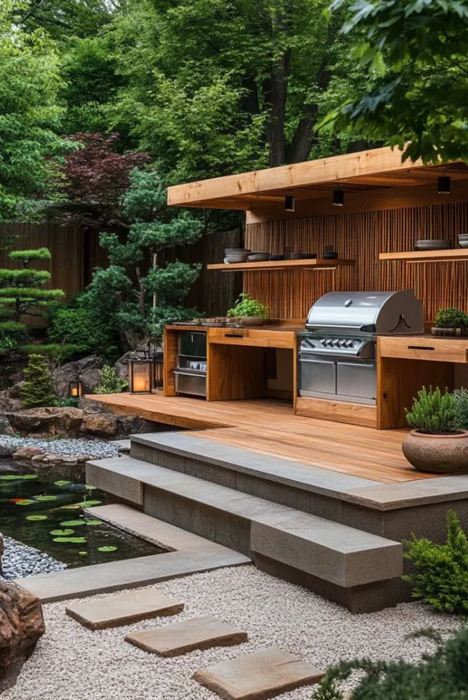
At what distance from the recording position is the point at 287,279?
10301mm

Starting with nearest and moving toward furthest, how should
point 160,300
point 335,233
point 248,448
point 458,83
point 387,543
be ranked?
point 458,83
point 387,543
point 248,448
point 335,233
point 160,300

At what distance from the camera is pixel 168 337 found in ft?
34.4

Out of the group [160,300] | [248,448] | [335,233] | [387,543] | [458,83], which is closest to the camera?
[458,83]

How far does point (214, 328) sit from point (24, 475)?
2.55 metres

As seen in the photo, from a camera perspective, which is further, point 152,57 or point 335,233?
point 152,57

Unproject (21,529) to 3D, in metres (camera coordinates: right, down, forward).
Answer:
(-1.62, 1.37, 6.70)

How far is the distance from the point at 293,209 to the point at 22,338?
6437 millimetres

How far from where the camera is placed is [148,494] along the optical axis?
6.76m

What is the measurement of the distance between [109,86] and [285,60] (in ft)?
15.4

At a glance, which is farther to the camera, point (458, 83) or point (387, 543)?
point (387, 543)

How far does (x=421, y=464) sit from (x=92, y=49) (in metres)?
14.0

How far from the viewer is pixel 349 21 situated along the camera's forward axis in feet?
7.73

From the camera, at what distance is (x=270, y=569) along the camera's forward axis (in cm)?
524

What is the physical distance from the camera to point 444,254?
7.65 m

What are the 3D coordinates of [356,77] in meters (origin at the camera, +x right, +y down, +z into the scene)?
(1.84, -4.09, 13.29)

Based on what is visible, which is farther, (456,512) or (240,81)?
(240,81)

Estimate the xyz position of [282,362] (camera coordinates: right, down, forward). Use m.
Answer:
(0.56, 0.15, 10.31)

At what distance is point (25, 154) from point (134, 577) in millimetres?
9663

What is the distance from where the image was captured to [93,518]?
6.93 metres

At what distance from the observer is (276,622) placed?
4.40 meters

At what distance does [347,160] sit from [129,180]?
22.1 feet

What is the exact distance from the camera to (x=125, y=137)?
1733cm
